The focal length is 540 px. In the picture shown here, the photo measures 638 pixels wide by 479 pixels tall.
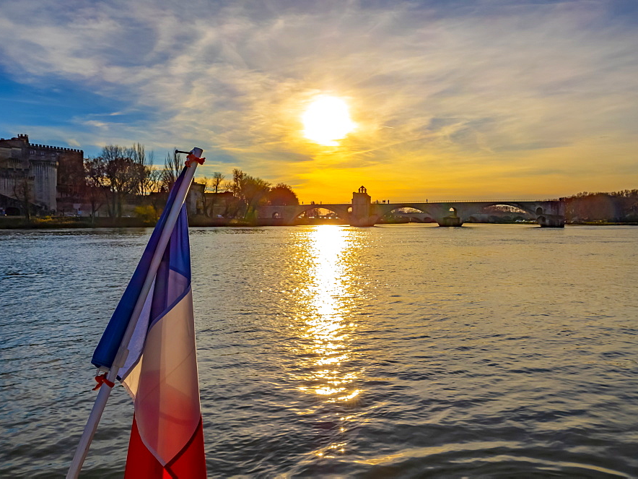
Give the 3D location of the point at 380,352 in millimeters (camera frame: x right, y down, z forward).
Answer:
(905, 1650, 7931)

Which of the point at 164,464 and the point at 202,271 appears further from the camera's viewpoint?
the point at 202,271

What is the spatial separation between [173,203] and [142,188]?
3060 inches

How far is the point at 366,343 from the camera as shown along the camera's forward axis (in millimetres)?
8551

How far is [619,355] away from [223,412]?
5.76 m

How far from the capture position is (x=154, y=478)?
8.50 ft

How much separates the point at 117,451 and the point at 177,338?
2590 mm

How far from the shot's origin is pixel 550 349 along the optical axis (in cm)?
813

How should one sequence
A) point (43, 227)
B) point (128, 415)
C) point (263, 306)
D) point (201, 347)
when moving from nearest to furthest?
point (128, 415) < point (201, 347) < point (263, 306) < point (43, 227)

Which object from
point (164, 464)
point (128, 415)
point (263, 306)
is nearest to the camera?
point (164, 464)

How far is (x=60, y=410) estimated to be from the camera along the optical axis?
5.60 meters

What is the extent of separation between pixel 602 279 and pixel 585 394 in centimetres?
1390

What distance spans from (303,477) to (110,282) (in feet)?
46.4

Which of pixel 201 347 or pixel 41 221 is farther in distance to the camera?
pixel 41 221

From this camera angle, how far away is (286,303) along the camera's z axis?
522 inches

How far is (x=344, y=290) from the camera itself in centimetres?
1579

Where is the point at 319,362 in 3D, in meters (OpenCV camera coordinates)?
(0.01, 1.70, 7.51)

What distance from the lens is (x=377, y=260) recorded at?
27.9 m

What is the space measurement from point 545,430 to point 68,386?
5203 millimetres

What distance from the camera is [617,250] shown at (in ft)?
115

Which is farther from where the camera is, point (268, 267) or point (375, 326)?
point (268, 267)

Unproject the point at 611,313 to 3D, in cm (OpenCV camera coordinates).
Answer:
(616, 157, 1131)

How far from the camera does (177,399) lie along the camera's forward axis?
265cm
